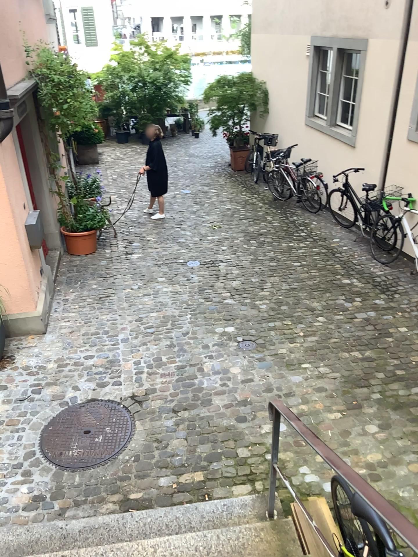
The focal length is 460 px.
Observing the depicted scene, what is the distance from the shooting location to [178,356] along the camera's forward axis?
444cm

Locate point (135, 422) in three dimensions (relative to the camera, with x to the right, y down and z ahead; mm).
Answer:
(-583, 1193, 3689)

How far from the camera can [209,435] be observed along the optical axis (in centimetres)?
353

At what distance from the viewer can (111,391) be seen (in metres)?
4.02

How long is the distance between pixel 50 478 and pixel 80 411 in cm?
67

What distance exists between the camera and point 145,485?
10.3ft

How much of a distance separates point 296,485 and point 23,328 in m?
3.26

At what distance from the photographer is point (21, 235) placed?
177 inches

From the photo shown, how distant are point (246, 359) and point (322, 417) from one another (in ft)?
3.22

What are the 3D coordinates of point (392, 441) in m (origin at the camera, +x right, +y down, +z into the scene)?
(1.34, 1.23, 3.38)

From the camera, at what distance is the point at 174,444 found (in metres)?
3.46

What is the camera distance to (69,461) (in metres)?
3.36

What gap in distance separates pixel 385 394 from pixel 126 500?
2.22 meters

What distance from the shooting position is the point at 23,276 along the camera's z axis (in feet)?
15.0

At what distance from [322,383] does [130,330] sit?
2031 millimetres

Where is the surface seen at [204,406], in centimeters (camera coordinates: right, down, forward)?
(-3, 111, 381)

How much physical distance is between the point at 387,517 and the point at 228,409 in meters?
2.61

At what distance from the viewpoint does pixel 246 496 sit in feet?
9.74
